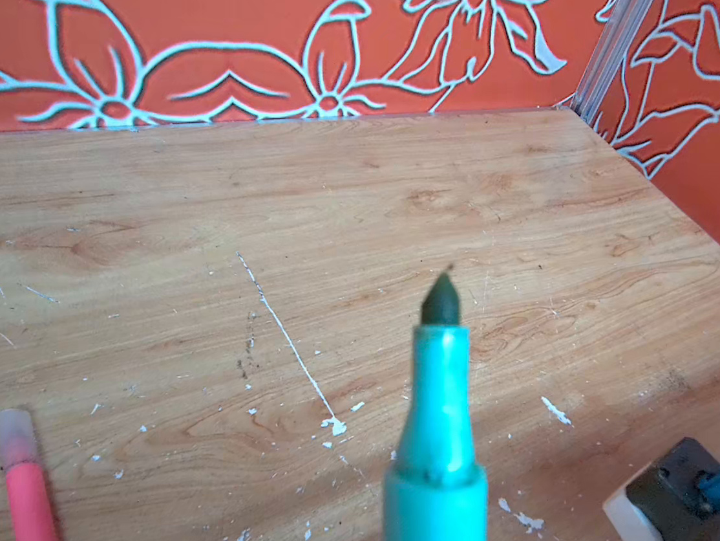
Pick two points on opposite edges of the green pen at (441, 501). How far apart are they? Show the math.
Real size ≈ 1.4 cm
Edges: (383, 500), (486, 502)
Size in the image = √((486 − 383)² + (502 − 500)²) = 103 px
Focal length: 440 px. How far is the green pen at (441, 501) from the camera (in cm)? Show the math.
Depth = focal length × real size ÷ size in the image = 440 × 1.4 ÷ 103 = 6.0 cm
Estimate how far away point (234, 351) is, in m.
0.319
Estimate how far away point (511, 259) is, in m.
0.452
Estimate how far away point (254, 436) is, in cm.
28.5
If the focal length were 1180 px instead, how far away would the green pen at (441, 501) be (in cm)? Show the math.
Depth = focal length × real size ÷ size in the image = 1180 × 1.4 ÷ 103 = 16.0 cm
